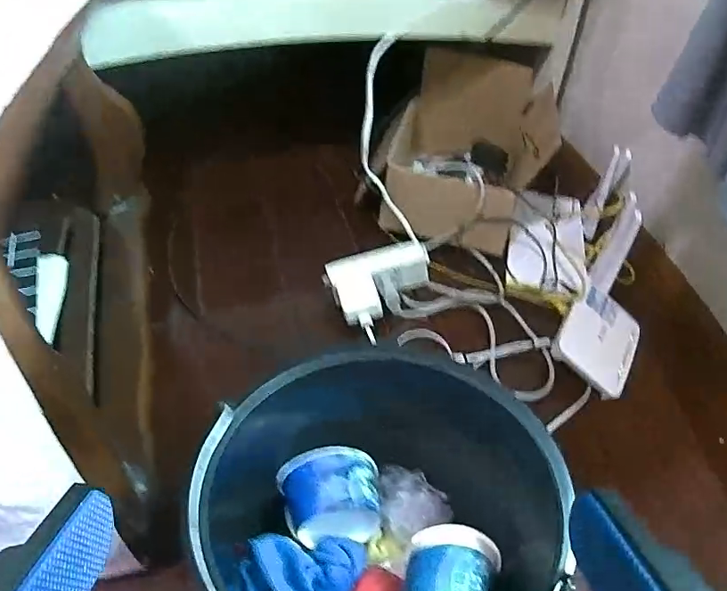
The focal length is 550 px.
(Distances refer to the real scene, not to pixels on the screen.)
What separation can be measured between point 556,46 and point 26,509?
988 mm

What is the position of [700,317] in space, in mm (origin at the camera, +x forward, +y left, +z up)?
(689, -492, -25)

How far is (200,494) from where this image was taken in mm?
295

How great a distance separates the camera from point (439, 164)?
0.910 m

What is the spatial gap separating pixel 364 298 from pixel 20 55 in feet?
1.608

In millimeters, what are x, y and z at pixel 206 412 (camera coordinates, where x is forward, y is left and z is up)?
(604, 181, -134)

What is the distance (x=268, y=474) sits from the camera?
411 mm

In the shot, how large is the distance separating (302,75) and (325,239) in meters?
0.525

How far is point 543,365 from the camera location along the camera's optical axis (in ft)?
2.238

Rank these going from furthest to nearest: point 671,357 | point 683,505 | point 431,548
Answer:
point 671,357 → point 683,505 → point 431,548

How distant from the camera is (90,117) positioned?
59.7cm

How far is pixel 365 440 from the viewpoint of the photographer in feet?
1.452

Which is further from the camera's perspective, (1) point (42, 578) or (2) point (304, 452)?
(2) point (304, 452)

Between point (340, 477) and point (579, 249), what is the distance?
58.0 cm

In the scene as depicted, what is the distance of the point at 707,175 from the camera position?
2.122ft

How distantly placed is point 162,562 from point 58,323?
296mm

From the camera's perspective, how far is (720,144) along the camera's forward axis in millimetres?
474

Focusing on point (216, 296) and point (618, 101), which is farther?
point (618, 101)

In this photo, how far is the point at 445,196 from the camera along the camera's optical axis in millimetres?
770

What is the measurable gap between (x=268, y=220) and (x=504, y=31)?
50.1 cm

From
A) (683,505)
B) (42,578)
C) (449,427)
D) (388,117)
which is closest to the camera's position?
(42,578)

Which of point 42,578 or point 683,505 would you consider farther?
point 683,505

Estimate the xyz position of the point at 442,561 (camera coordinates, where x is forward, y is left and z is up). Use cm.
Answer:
(34.0, -5.5, -18.0)
